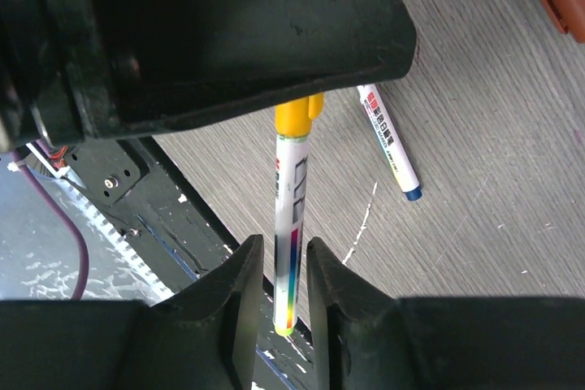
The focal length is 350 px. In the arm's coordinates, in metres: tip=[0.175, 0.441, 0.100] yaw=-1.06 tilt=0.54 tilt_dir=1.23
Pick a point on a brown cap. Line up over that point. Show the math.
Brown cap: at (577, 18)
Going straight down, the gripper lands at: (282, 242)
Offset right in the image ≈ 0.097 m
Offset up in the image ≈ 0.085 m
Image right, in the arm's axes = (cos(yaw), sin(yaw)) = (cos(-1.06), sin(-1.06)) = (0.489, -0.872)
Image up, in the arm's axes = (-sin(yaw), cos(yaw)) = (0.872, 0.489)
Move = offset right × image right + offset up × image up = 0.097 × (0.489, -0.872) + 0.085 × (0.872, 0.489) = (0.122, -0.043) m
Target = tip + move = (0.175, 0.441) + (0.122, -0.043) = (0.297, 0.398) m
Length of the move = √(0.122² + (-0.043)²) = 0.129 m
Lined up before the move (within 0.02 m)? 0.129 ≥ 0.02, so no
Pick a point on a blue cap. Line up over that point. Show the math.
Blue cap: at (414, 194)
Going straight down, the gripper lands at: (282, 242)
Offset right in the image ≈ 0.049 m
Offset up in the image ≈ -0.005 m (measured parallel to the ground, though from here the point appears above the landing spot)
Image right, in the arm's axes = (cos(yaw), sin(yaw)) = (cos(-1.06), sin(-1.06)) = (0.489, -0.872)
Image up, in the arm's axes = (-sin(yaw), cos(yaw)) = (0.872, 0.489)
Move = offset right × image right + offset up × image up = 0.049 × (0.489, -0.872) + (-0.005) × (0.872, 0.489) = (0.020, -0.045) m
Target = tip + move = (0.175, 0.441) + (0.020, -0.045) = (0.195, 0.396) m
Length of the move = √(0.020² + (-0.045)²) = 0.049 m
Lined up before the move (within 0.02 m)? 0.049 ≥ 0.02, so no
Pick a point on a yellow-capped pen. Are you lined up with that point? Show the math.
Yellow-capped pen: at (297, 113)
Going straight down, the gripper lands at: (282, 242)
Offset right in the image ≈ 0.013 m
Offset up in the image ≈ 0.059 m
Image right, in the arm's axes = (cos(yaw), sin(yaw)) = (cos(-1.06), sin(-1.06)) = (0.489, -0.872)
Image up, in the arm's axes = (-sin(yaw), cos(yaw)) = (0.872, 0.489)
Move = offset right × image right + offset up × image up = 0.013 × (0.489, -0.872) + 0.059 × (0.872, 0.489) = (0.058, 0.018) m
Target = tip + move = (0.175, 0.441) + (0.058, 0.018) = (0.233, 0.459) m
Length of the move = √(0.058² + 0.018²) = 0.061 m
Lined up (within 0.02 m)? 0.061 ≥ 0.02, so no
